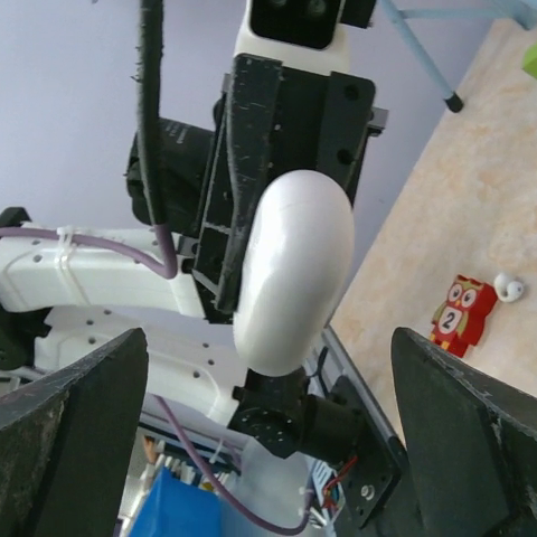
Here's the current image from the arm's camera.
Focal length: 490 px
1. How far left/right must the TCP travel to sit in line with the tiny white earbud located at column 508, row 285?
19.1 cm to the right or so.
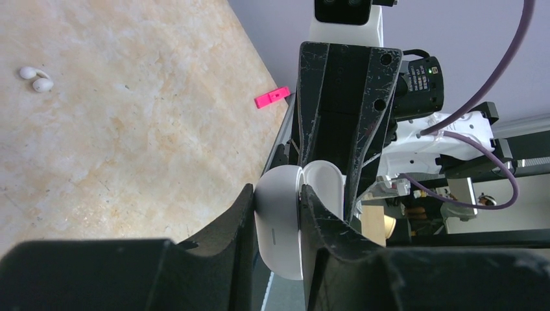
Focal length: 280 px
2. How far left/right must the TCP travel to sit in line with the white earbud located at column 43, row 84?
24.9 cm to the left or so.
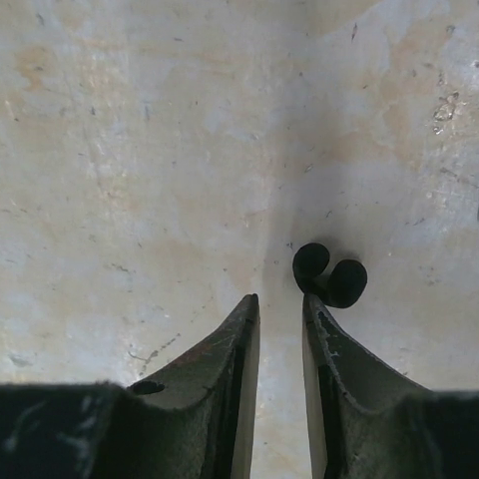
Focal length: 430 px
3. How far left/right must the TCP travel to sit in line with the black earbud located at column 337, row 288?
2.0 cm to the right or so.
